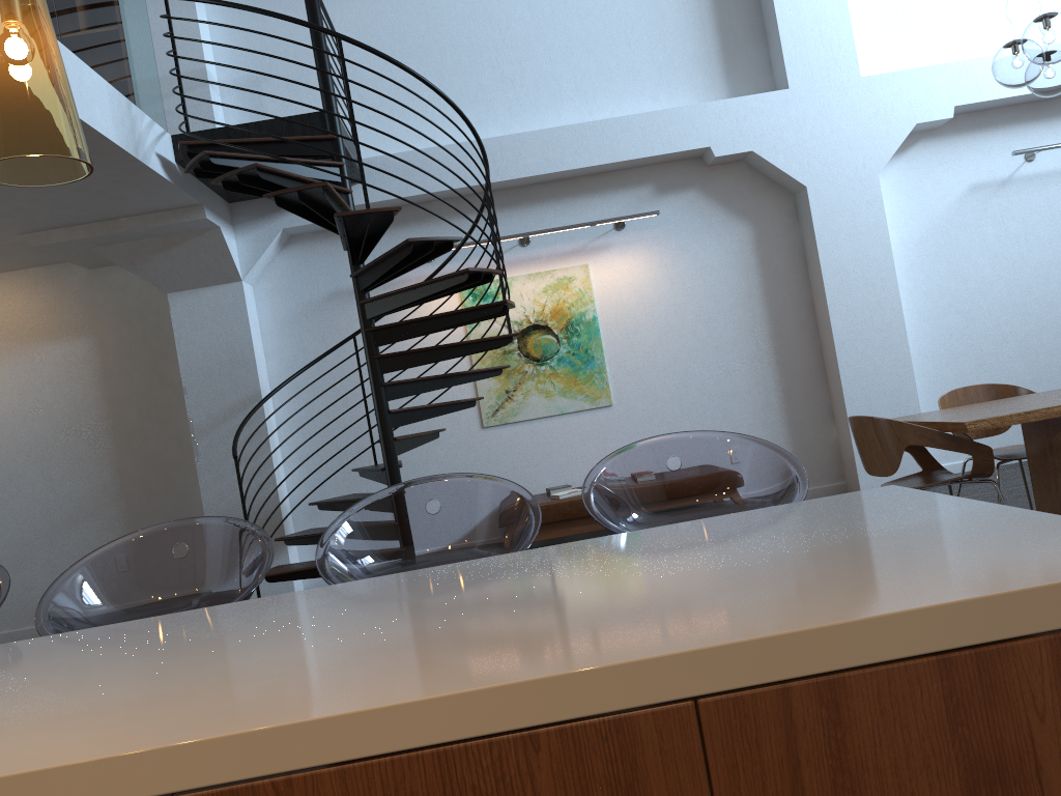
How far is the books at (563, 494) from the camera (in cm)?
698.6
